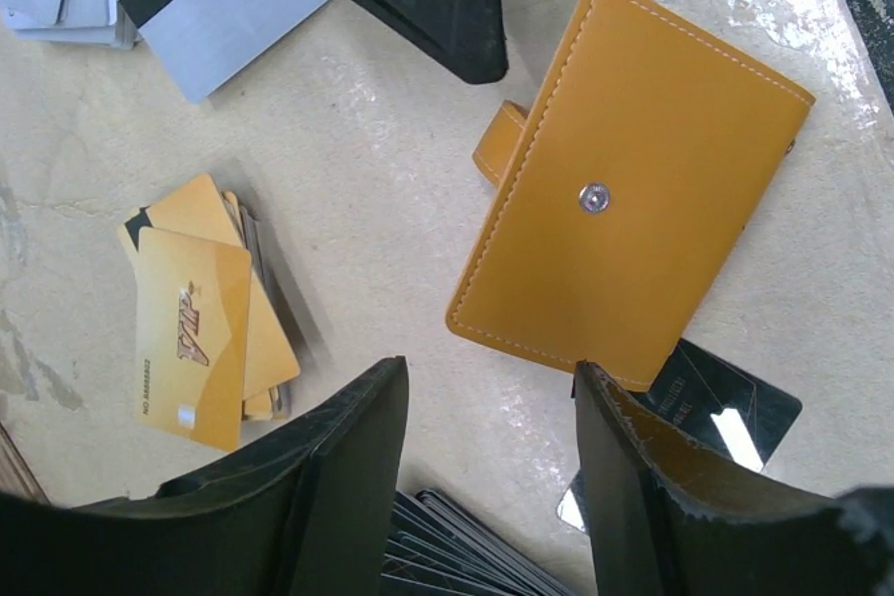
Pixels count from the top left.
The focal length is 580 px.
The card holder @ (630, 169) to the orange-gold VIP card @ (193, 271), how far?
Options: 0.173 m | 0.285 m
Answer: 0.173 m
Compare the card holder with the orange-gold VIP card @ (193, 271): which one is closer to the camera?
Options: the card holder | the orange-gold VIP card
Answer: the card holder
Determine the physical width of the card holder.
Options: 0.086 m | 0.170 m | 0.043 m | 0.337 m
Answer: 0.086 m
